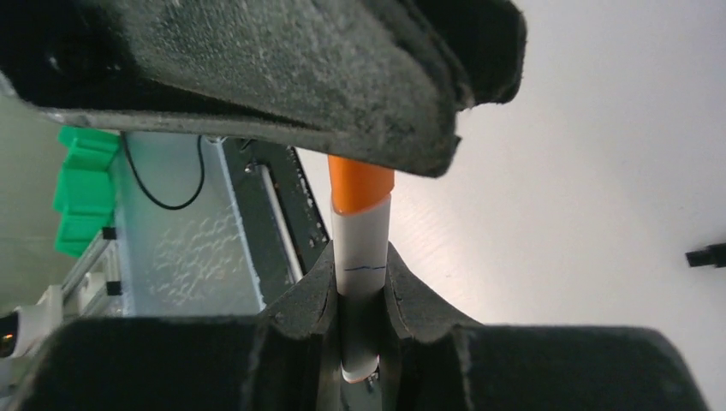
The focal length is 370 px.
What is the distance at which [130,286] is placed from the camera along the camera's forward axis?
674 millimetres

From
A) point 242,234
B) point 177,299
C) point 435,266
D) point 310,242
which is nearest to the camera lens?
point 435,266

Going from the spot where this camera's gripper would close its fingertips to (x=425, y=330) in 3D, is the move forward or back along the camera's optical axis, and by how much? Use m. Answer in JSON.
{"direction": "back", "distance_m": 0.081}

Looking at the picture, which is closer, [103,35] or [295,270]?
[103,35]

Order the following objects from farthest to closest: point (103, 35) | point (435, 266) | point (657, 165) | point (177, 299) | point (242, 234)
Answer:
point (177, 299)
point (242, 234)
point (435, 266)
point (657, 165)
point (103, 35)

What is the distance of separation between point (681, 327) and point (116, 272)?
2.791ft

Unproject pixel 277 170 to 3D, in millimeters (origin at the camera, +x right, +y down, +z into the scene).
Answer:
(-109, -43, 457)

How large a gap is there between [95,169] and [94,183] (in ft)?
0.141

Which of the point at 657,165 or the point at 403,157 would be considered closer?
the point at 403,157

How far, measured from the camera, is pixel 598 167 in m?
0.249

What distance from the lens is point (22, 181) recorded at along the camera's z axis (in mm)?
1425

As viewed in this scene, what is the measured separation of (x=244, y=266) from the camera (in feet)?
1.540

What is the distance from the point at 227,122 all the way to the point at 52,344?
0.043m

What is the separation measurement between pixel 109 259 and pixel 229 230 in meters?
0.434

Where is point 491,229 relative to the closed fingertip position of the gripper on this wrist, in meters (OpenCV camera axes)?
(0.100, 0.001, 0.139)

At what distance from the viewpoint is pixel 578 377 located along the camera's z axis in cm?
3.2

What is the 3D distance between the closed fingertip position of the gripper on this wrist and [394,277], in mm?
48

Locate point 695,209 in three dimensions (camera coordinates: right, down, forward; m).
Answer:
(0.195, 0.002, 0.216)

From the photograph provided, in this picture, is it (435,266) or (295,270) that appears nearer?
(435,266)

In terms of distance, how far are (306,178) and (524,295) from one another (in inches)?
10.35

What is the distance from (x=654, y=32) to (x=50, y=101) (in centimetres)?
31.6

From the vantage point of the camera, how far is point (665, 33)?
23.6 cm

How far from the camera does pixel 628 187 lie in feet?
0.778

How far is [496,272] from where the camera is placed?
281mm

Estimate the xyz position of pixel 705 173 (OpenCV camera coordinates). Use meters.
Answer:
(0.200, -0.019, 0.215)

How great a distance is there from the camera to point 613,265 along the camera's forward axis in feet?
0.776

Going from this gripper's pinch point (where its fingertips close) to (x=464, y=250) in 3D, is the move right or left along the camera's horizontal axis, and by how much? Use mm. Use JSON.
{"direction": "right", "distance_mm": 81}
